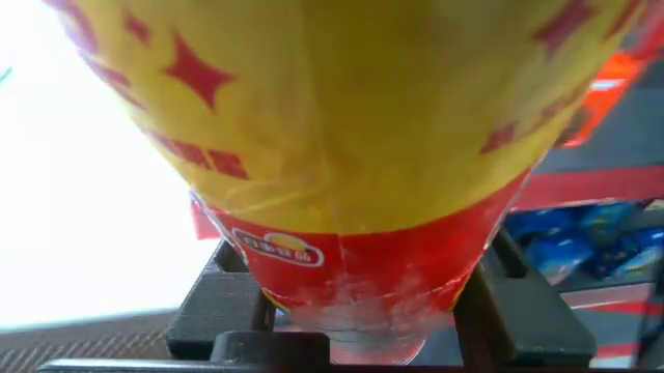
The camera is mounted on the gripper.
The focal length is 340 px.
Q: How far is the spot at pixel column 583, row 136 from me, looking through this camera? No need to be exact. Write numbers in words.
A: three hundred seventy-three millimetres
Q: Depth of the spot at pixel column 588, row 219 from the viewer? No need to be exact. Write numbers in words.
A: six hundred sixty-eight millimetres
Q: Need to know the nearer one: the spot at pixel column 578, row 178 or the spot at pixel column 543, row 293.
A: the spot at pixel column 543, row 293
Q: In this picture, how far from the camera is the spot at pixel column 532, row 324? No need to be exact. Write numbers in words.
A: sixty-eight millimetres
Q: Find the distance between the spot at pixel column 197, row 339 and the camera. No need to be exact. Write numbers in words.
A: sixty-eight millimetres
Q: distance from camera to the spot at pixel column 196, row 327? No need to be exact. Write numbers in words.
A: seventy millimetres
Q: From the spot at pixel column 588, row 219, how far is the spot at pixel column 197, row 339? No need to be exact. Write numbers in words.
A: eight hundred five millimetres
